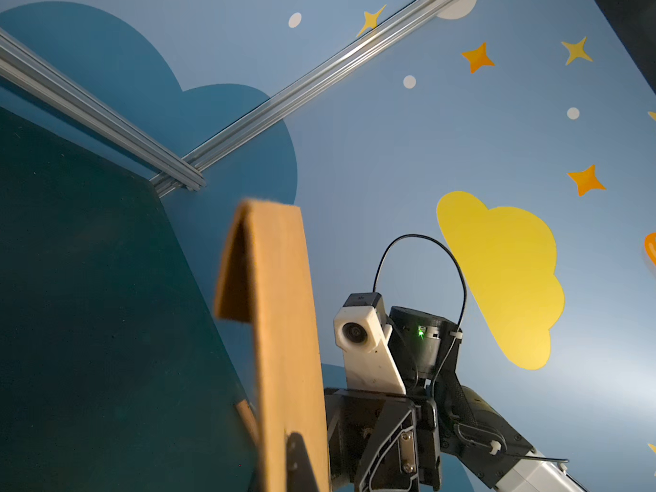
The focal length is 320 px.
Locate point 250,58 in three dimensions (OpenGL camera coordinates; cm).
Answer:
(-13.6, 29.8, -54.5)

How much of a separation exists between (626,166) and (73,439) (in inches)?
36.24

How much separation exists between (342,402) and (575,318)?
1.931 ft

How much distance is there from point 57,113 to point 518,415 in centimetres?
89.6

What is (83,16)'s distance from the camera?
341 millimetres

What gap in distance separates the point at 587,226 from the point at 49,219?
2.839 feet

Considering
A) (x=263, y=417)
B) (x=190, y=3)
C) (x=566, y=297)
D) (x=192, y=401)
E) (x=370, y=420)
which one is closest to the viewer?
(x=263, y=417)

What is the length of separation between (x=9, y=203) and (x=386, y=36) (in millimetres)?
685

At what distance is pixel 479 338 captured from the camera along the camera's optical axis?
0.660m

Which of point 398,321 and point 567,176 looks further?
point 567,176

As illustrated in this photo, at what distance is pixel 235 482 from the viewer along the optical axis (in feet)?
1.500

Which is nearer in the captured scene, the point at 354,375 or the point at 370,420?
the point at 370,420

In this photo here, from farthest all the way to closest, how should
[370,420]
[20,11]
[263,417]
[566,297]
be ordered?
[566,297] → [20,11] → [370,420] → [263,417]

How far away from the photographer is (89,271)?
1.181 ft

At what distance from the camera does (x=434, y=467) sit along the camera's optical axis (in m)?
0.254

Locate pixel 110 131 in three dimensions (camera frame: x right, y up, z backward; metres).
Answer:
(-0.327, 0.161, -0.442)

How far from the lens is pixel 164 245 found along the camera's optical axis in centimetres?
57.3

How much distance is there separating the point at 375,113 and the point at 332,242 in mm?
263

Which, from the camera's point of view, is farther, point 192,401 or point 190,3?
point 192,401

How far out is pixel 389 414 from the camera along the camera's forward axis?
245 mm

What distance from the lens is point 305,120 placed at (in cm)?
69.6

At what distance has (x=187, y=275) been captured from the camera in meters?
0.608

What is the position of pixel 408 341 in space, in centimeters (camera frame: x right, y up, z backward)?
(7.1, -8.3, -30.3)
